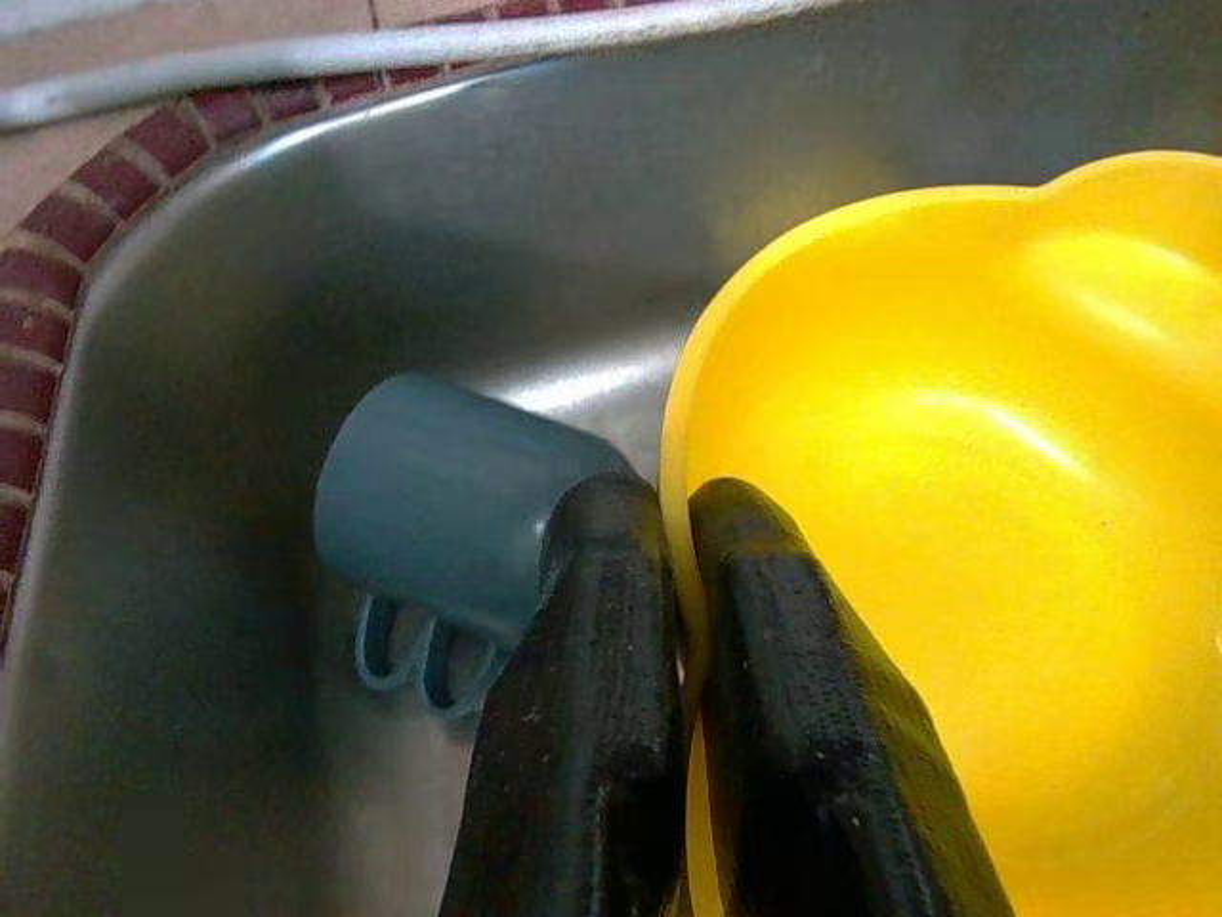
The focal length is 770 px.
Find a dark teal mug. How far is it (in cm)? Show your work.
Location: (443, 512)
Endpoints: (353, 649), (517, 407)
Size in the image = √((517 − 353)² + (649 − 407)²) = 292 px
Real size ≈ 10.0 cm
Distance = focal length × real size / size in the image = 770 × 10.0 / 292 = 26.4 cm
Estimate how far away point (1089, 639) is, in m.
0.144
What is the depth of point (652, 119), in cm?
25.6
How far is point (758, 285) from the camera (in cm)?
11.0
